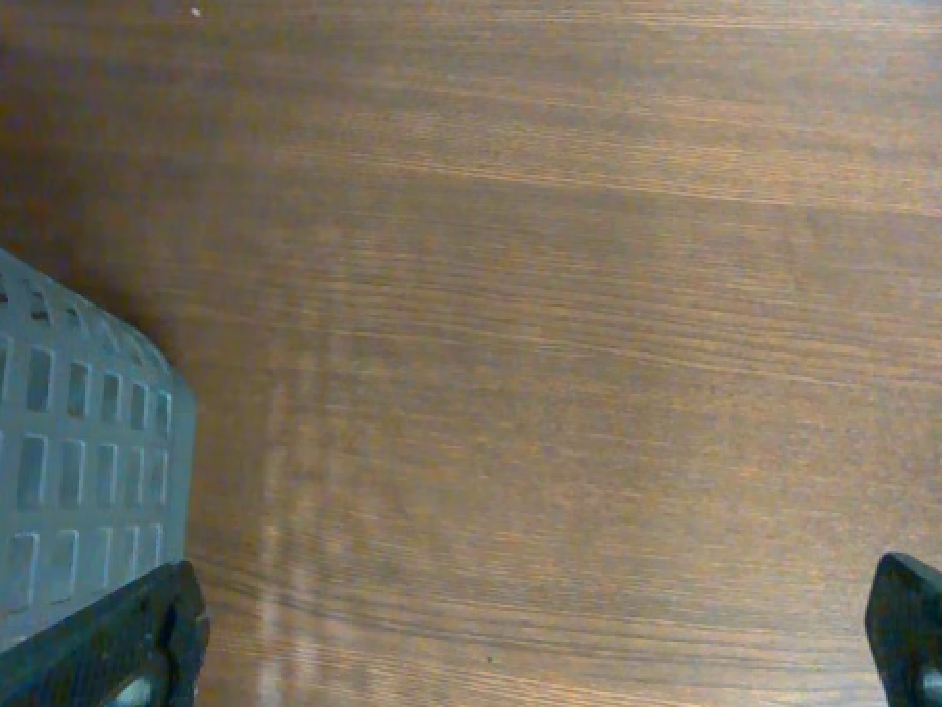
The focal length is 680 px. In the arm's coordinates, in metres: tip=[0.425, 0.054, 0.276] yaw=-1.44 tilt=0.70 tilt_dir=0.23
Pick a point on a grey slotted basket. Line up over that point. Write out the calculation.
Grey slotted basket: at (36, 409)
Going straight down, the gripper lands at: (583, 542)
Offset right in the picture ≈ -0.209 m
Offset up in the picture ≈ 0.051 m
Picture right, in the arm's axes = (cos(yaw), sin(yaw)) = (cos(-1.44), sin(-1.44)) = (0.130, -0.991)
Picture up, in the arm's axes = (-sin(yaw), cos(yaw)) = (0.991, 0.130)
Move = offset right × picture right + offset up × picture up = -0.209 × (0.130, -0.991) + 0.051 × (0.991, 0.130) = (0.023, 0.214) m
Goal = tip + move = (0.425, 0.054) + (0.023, 0.214) = (0.448, 0.268) m
Distance to move = √(0.023² + 0.214²) = 0.215 m
Lined up before the move (within 0.02 m)? 0.215 ≥ 0.02, so no
